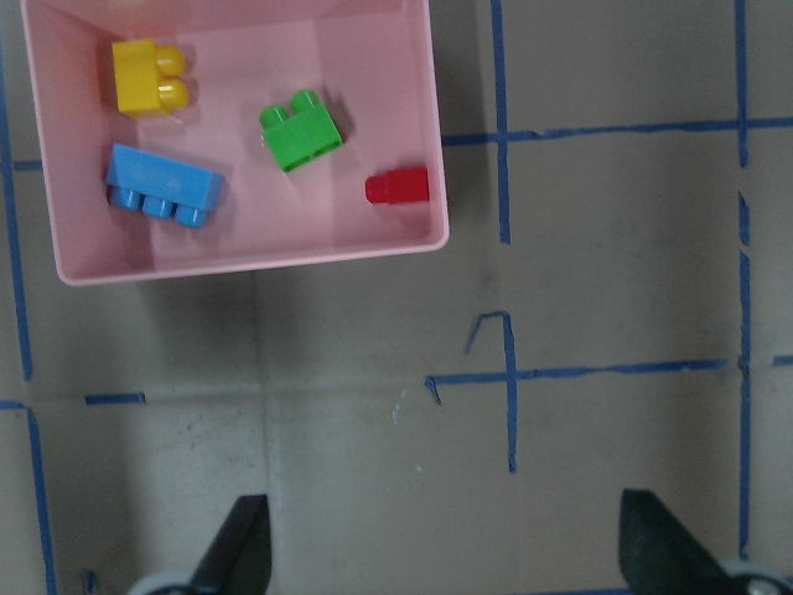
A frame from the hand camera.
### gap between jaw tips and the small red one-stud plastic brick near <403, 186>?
It measures 404 mm.

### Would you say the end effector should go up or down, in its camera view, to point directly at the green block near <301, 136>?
Looks like up.

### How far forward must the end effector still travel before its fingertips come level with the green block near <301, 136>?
Roughly 381 mm ahead of the tips.

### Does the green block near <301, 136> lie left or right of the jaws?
Left, as far as I can tell.

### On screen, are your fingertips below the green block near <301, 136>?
Yes.

